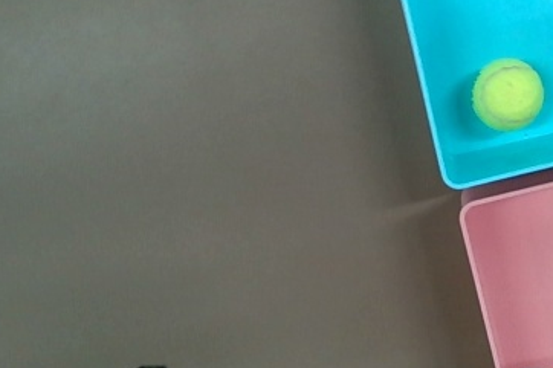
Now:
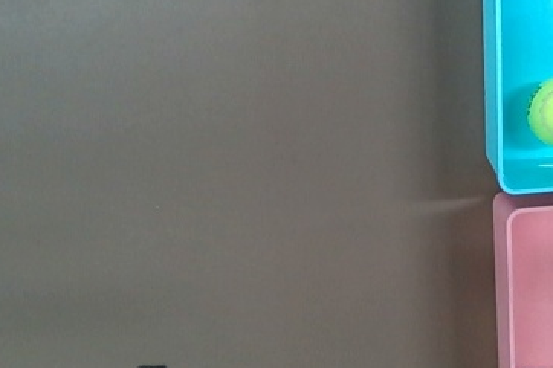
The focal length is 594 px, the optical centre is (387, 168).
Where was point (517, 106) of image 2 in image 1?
[464, 97]
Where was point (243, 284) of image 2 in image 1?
[232, 318]
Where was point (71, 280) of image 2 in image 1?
[73, 337]
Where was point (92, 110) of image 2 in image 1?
[61, 175]
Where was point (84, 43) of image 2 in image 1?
[43, 113]
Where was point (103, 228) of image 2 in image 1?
[92, 284]
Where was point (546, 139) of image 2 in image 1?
[495, 126]
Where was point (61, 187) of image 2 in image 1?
[48, 251]
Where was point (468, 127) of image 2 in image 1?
[420, 127]
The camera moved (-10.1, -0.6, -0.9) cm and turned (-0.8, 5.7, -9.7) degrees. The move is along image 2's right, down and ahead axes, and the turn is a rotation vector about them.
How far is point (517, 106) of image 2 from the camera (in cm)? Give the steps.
Same point in image 1: (464, 97)
Lens distortion: small
With the camera's turn undone = (464, 97) rotated by (0.8, -5.7, 9.7) degrees = (416, 98)
Disparity in x = 416 - 517 = -101 px
Pixels from centre = 416 - 387 = 29 px
Depth = (focal length × move right - pixels from centre × move ahead) / disparity = (594 × (-10.1) - 29 × (-0.9)) / (-101) = (-5999.4 - (-26.1)) / (-101) = -5973.3 / (-101) = 59.1 cm
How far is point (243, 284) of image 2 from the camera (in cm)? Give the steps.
Same point in image 1: (232, 318)
Lens distortion: small
With the camera's turn undone = (232, 318) rotated by (0.8, -5.7, 9.7) degrees = (144, 280)
Disparity in x = 144 - 243 = -99 px
Pixels from centre = 144 - 387 = -243 px
Depth = (focal length × move right - pixels from centre × move ahead) / disparity = (594 × (-10.1) - (-243) × (-0.9)) / (-99) = (-5999.4 - 218.7) / (-99) = -6218.1 / (-99) = 62.8 cm
